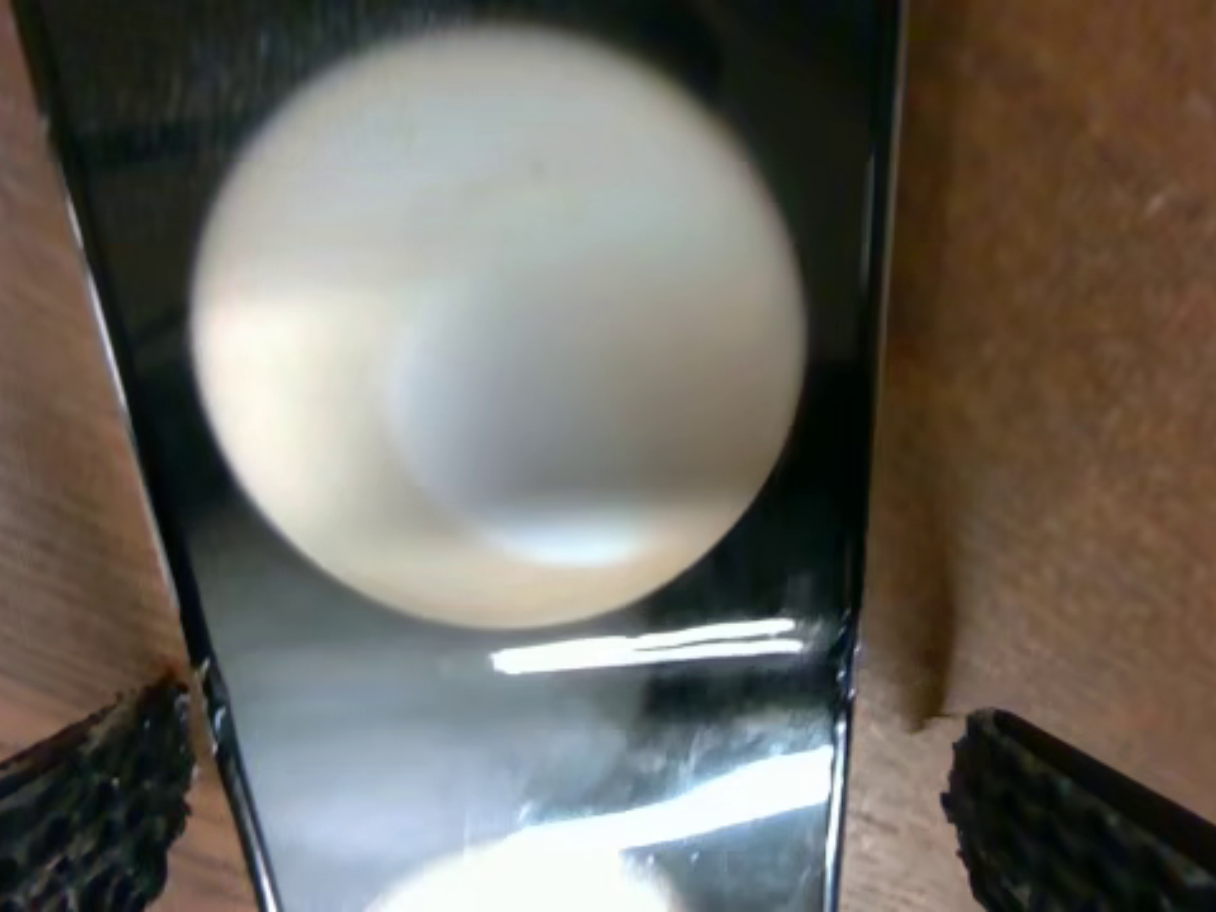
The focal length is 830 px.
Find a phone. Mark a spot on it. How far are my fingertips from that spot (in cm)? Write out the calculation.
Where the fingertips would meet: at (577, 748), depth: about 9.5 cm
Phone: at (581, 758), depth: about 9.5 cm
Ahead = object depth - fingertip depth = 9.5 - 9.5 = 0.0 cm
Right of the fingertips: about 0.0 cm
Down from the fingertips: about 0.1 cm
Distance = sqrt(ahead^2 + right^2 + down^2) = sqrt(0.0^2 + 0.0^2 + 0.1^2) = 0.1 cm
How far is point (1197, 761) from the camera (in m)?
0.111
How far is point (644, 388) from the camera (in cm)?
7.9
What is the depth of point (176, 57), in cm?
7.0
